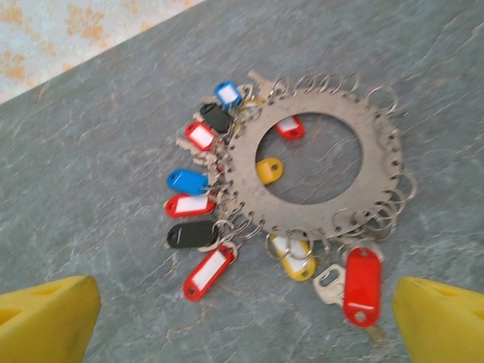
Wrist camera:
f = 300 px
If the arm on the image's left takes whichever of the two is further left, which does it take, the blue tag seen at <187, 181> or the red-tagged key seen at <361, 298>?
the blue tag

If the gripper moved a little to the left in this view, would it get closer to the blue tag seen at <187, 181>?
yes

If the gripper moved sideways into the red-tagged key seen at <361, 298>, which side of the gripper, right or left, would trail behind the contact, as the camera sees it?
left

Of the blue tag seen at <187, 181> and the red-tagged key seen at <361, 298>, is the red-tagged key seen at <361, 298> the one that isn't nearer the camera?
no

